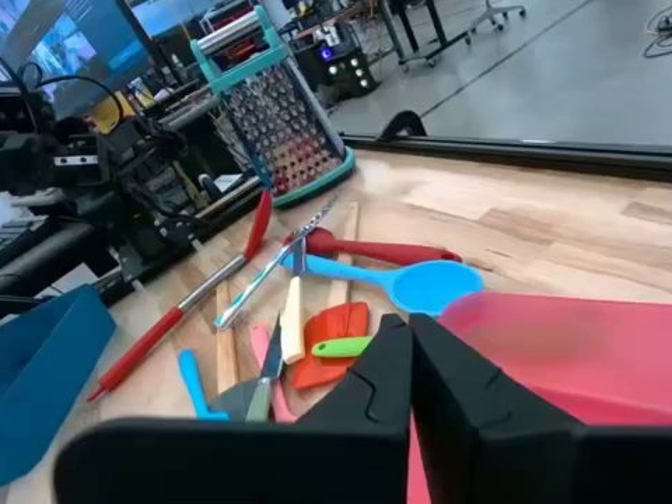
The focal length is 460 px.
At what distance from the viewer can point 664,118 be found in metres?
1.969

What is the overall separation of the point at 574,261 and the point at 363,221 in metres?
0.266

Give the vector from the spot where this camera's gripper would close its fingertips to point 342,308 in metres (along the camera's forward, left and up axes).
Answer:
(0.294, 0.012, -0.032)

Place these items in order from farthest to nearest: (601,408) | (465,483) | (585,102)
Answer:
(585,102) → (601,408) → (465,483)

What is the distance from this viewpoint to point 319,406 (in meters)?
0.063

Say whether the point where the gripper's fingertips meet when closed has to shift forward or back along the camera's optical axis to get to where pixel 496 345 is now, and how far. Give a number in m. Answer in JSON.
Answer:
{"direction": "forward", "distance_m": 0.148}

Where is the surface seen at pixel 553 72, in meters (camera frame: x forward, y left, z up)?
(3.042, -1.519, 1.255)

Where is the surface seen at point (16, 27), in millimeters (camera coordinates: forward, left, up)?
(1096, 741, 522)

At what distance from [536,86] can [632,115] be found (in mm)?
968

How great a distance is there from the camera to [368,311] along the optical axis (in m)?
0.392

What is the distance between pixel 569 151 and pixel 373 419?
440mm

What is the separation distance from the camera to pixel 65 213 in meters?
1.021

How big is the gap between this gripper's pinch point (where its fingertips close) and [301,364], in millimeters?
272

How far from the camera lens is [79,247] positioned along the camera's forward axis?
3.181 ft

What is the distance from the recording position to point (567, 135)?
7.382 feet

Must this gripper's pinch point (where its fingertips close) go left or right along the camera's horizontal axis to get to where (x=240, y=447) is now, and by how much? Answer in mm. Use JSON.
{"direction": "left", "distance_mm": 25}

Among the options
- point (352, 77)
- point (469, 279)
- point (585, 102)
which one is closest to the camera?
point (469, 279)

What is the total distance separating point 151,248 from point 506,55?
3936 mm

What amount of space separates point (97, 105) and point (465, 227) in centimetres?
104.8

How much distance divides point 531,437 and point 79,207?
2.446 feet

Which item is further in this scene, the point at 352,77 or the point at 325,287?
the point at 352,77

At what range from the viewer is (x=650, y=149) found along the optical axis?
364mm

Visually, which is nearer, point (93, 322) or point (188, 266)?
point (93, 322)

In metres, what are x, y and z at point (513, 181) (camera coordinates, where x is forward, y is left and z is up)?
(0.457, -0.184, 0.073)

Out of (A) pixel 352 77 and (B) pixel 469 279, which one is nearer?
(B) pixel 469 279

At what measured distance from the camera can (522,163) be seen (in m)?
0.470

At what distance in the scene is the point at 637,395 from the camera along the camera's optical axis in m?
0.223
